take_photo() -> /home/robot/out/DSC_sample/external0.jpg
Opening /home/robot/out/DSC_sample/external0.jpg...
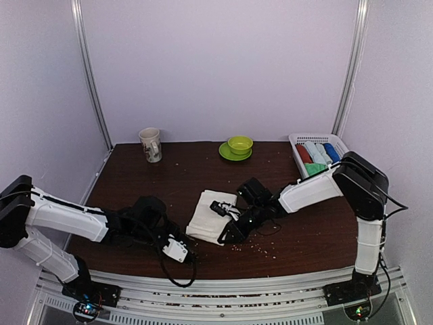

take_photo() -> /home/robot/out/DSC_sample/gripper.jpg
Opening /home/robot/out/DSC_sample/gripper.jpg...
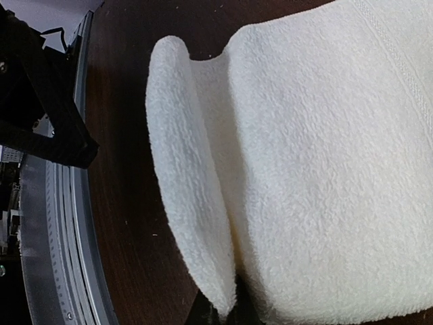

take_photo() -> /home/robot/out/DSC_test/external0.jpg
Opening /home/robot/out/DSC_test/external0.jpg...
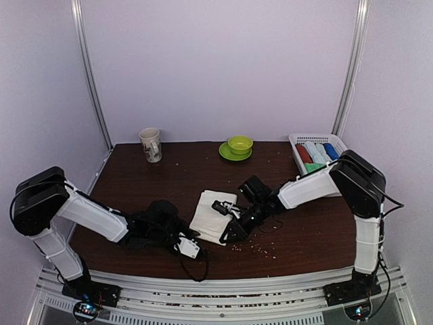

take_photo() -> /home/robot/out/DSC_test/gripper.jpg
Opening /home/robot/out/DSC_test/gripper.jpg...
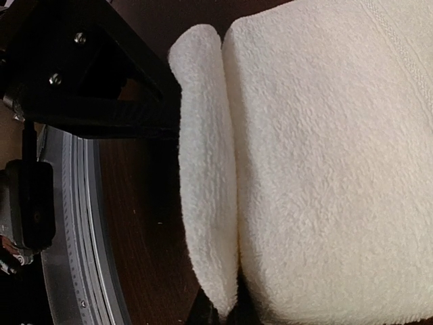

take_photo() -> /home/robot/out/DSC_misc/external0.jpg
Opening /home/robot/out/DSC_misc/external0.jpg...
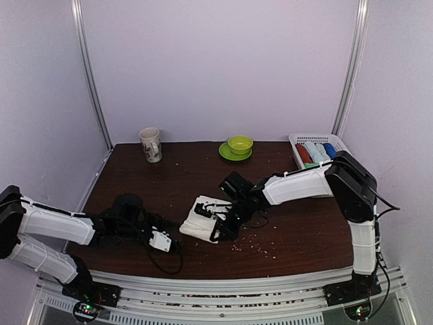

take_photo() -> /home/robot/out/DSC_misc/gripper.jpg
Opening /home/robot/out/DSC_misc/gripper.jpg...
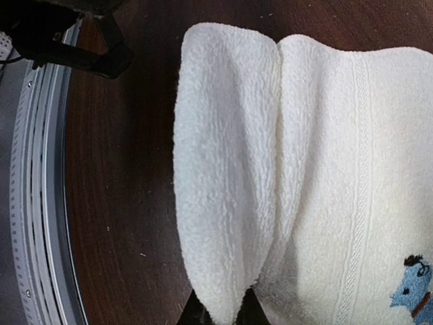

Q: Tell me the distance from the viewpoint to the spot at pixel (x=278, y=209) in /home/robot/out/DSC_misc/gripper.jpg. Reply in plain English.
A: Seen from the camera, the spot at pixel (x=278, y=209) in /home/robot/out/DSC_misc/gripper.jpg lies at a depth of 0.078 meters.
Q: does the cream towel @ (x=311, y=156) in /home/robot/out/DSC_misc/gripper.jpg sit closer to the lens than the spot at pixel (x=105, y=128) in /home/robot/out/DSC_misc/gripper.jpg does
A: Yes
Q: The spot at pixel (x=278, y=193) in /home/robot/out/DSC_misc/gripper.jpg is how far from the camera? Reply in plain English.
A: The spot at pixel (x=278, y=193) in /home/robot/out/DSC_misc/gripper.jpg has a depth from the camera of 0.079 meters.
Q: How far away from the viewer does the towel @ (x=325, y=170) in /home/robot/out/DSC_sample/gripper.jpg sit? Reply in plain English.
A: The range from the camera to the towel @ (x=325, y=170) in /home/robot/out/DSC_sample/gripper.jpg is 0.080 meters.
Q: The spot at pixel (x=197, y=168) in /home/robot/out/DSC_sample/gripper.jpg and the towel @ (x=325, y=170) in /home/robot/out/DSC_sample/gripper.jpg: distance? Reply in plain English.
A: A string stretched from the spot at pixel (x=197, y=168) in /home/robot/out/DSC_sample/gripper.jpg to the towel @ (x=325, y=170) in /home/robot/out/DSC_sample/gripper.jpg would measure 0.047 meters.
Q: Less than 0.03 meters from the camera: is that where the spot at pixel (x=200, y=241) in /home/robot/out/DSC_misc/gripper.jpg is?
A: No
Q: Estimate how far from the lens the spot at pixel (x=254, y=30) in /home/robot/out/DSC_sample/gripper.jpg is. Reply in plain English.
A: In camera coordinates, the spot at pixel (x=254, y=30) in /home/robot/out/DSC_sample/gripper.jpg has a depth of 0.105 meters.
